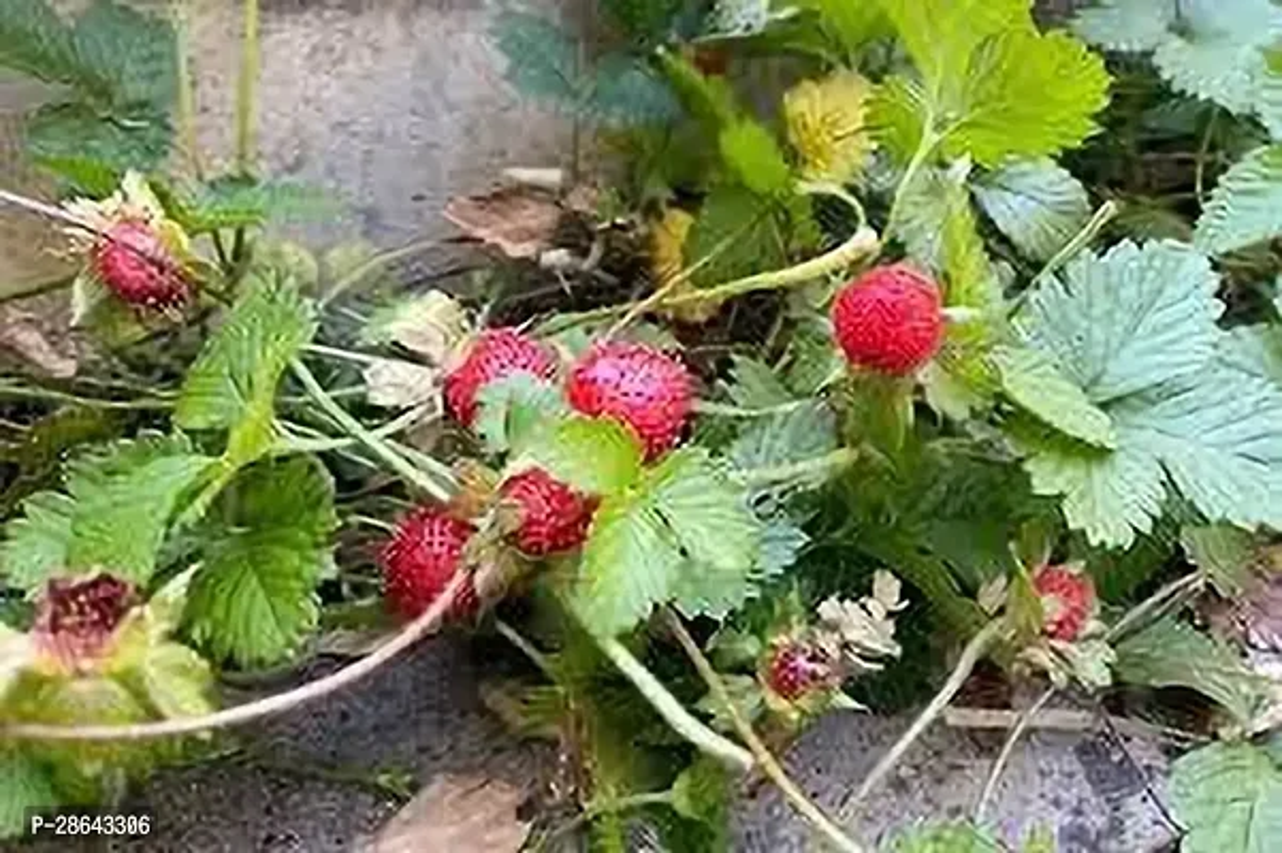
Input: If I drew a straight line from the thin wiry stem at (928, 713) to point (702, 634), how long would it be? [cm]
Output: Roughly 2.7cm in a straight line.
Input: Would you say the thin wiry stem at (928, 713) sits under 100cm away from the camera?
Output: Yes.
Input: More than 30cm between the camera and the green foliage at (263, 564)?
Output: Yes.
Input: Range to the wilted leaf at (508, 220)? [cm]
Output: 48.3cm, roughly.
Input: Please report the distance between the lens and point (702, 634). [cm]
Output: Looks like 42.4cm.
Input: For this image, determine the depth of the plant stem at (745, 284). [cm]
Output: About 43.4cm.
